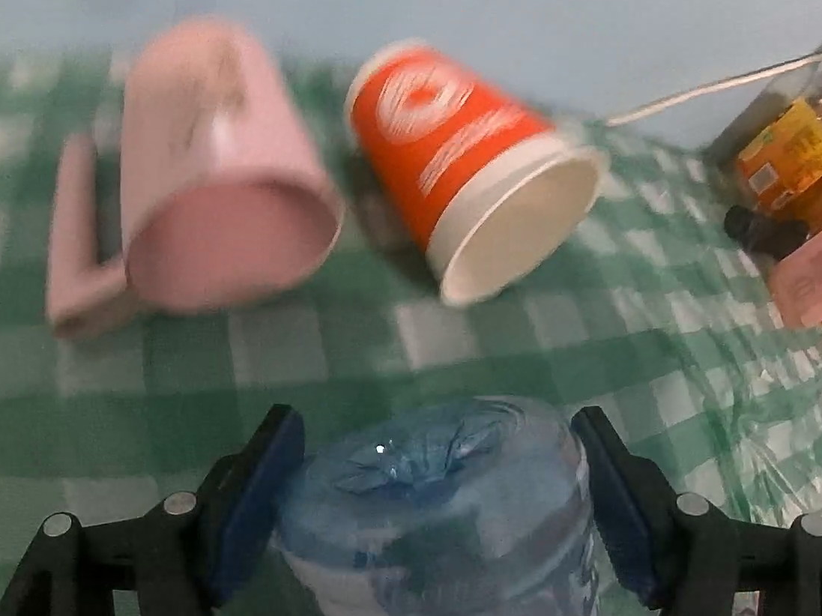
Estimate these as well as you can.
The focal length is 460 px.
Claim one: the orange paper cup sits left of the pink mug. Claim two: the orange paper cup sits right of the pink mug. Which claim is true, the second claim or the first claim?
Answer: The second claim.
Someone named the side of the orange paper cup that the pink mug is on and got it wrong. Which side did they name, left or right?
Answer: Right.
